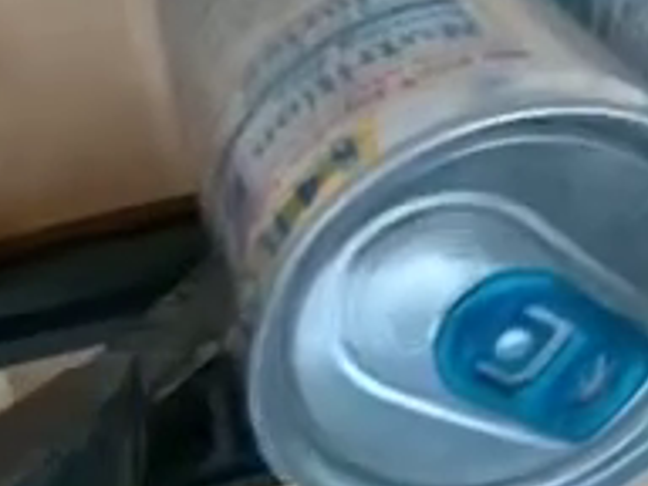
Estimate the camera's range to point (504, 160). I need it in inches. approx. 4.1 inches
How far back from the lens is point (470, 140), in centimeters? approx. 10.2 centimeters
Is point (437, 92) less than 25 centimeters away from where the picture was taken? yes
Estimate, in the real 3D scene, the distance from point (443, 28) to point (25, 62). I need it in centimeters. approx. 12.9 centimeters
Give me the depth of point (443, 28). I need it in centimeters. approx. 11.4 centimeters
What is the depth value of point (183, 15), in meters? approx. 0.160 meters
